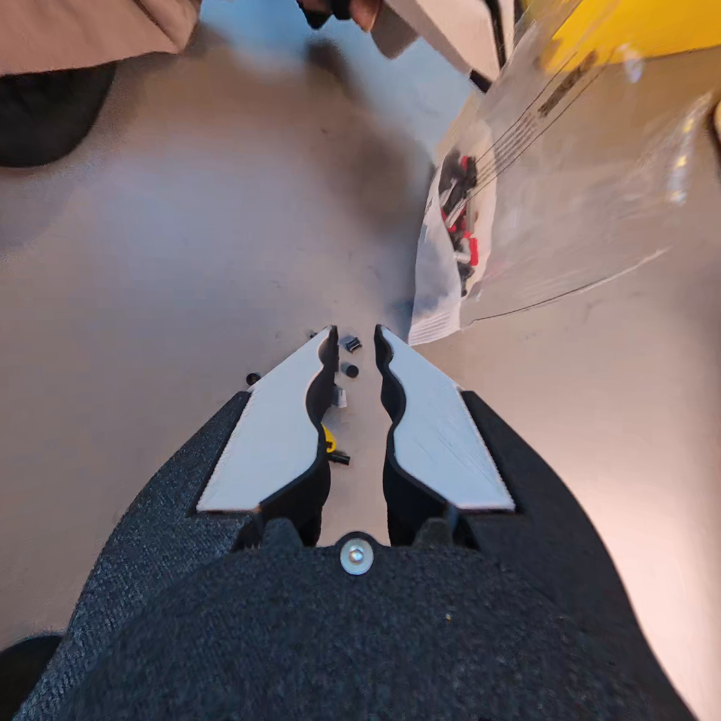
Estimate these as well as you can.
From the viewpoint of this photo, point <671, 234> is 7.6 inches away.
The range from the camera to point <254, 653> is 1.6 inches.
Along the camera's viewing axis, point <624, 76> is 8.4 inches out.
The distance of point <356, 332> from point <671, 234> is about 8.3 inches.
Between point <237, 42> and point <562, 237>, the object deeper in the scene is point <237, 42>.
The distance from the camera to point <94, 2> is 6.7 inches.
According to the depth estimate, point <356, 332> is 7.3 inches from the camera.
